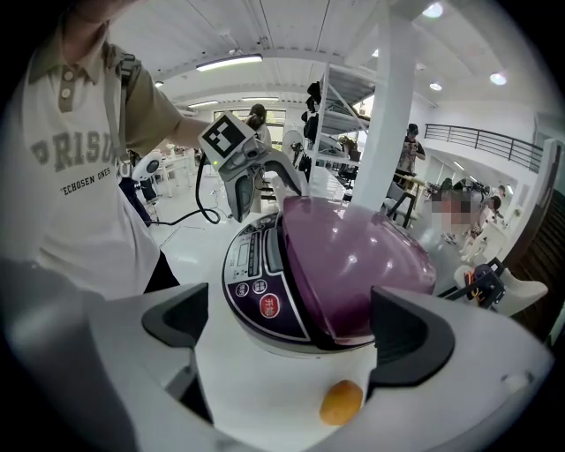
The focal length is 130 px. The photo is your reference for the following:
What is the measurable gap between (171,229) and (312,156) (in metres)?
2.116

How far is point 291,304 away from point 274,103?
6.467 metres

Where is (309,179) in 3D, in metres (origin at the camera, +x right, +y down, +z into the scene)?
(0.229, -0.420, 1.269)

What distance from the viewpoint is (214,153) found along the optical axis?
0.183 metres

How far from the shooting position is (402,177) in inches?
61.15

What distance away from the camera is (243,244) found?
0.193m

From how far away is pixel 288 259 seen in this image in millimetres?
153

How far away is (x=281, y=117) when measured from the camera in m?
4.781

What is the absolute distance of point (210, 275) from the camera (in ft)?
3.786

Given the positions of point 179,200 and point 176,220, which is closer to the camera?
point 176,220

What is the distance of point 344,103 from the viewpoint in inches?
33.84

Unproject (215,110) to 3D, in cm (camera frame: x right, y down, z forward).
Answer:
(-316.8, -501.0, 450.5)

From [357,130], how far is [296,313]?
2.003 m

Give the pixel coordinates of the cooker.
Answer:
(327, 260)

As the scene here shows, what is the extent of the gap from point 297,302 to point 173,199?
11.082ft

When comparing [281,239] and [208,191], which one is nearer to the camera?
[281,239]

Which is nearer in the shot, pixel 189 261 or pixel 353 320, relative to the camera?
pixel 353 320

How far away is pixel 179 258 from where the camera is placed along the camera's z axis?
1.242m
